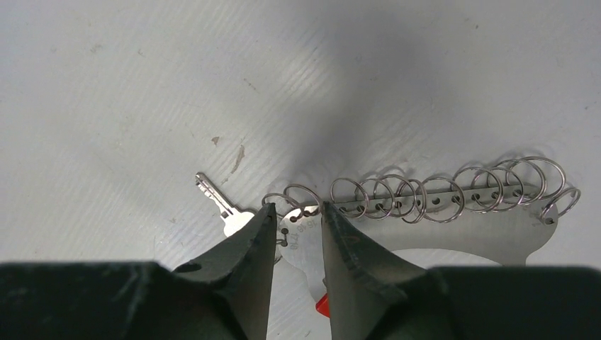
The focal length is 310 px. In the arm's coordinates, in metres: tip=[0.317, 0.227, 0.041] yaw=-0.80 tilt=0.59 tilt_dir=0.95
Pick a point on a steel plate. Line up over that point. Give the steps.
Steel plate: at (300, 229)
Spot straight below the gripper: (304, 190)
Offset right in the picture ≈ -0.002 m
Offset up in the picture ≈ -0.025 m
Picture right, in the arm's axes = (cos(yaw), sin(yaw)) = (cos(-0.80), sin(-0.80)) = (0.697, -0.717)
Picture up, in the arm's axes = (-sin(yaw), cos(yaw)) = (0.717, 0.697)
Move = offset right × picture right + offset up × picture up = -0.002 × (0.697, -0.717) + (-0.025) × (0.717, 0.697) = (-0.019, -0.016) m
Target = tip + move = (0.317, 0.227) + (-0.019, -0.016) = (0.298, 0.211) m
Length of the move = √((-0.019)² + (-0.016)²) = 0.025 m
Lined up to begin with (within 0.02 m)? 0.025 ≥ 0.02, so no
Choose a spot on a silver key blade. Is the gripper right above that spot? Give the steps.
Silver key blade: at (213, 195)
Spot straight below the gripper: (304, 190)
Offset right in the picture ≈ -0.054 m
Offset up in the picture ≈ -0.004 m
Picture right, in the arm's axes = (cos(yaw), sin(yaw)) = (cos(-0.80), sin(-0.80)) = (0.697, -0.717)
Picture up, in the arm's axes = (-sin(yaw), cos(yaw)) = (0.717, 0.697)
Move = offset right × picture right + offset up × picture up = -0.054 × (0.697, -0.717) + (-0.004) × (0.717, 0.697) = (-0.041, 0.036) m
Target = tip + move = (0.317, 0.227) + (-0.041, 0.036) = (0.276, 0.263) m
Length of the move = √((-0.041)² + 0.036²) = 0.055 m
Lined up (within 0.02 m)? 0.055 ≥ 0.02, so no
